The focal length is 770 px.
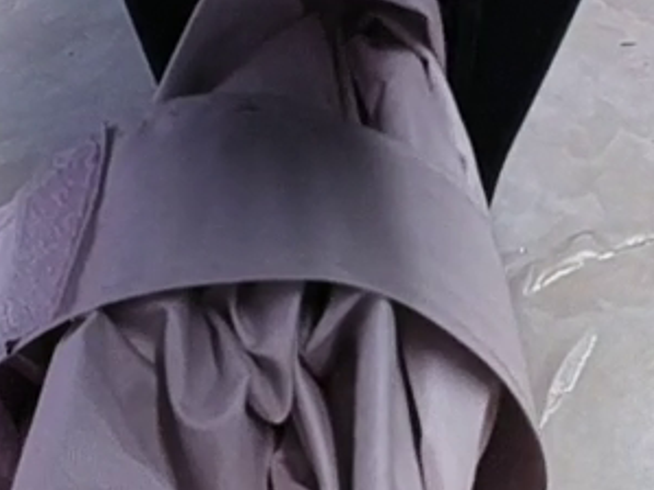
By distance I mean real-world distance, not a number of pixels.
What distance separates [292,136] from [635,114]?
0.477 ft

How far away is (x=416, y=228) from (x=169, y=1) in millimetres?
57

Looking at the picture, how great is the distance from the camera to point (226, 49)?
0.101m

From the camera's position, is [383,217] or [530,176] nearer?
[383,217]

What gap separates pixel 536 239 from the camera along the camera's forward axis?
0.175m

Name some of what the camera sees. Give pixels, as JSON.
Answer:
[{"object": "flat pink closure band", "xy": [270, 213]}]

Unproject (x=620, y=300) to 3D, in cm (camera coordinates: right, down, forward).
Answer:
(6.2, 1.3, 15.7)

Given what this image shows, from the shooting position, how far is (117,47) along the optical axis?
0.302 m

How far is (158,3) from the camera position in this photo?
0.114 metres

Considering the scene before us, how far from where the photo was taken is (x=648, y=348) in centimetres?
14.7

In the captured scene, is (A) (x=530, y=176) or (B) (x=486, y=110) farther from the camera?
(A) (x=530, y=176)

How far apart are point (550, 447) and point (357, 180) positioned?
79mm

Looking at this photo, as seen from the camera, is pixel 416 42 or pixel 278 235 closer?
pixel 278 235

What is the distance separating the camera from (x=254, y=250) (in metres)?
0.079

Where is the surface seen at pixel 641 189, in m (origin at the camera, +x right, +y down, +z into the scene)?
(0.077, -0.012, 0.179)

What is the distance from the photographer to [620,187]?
0.593 ft

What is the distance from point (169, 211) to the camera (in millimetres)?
82
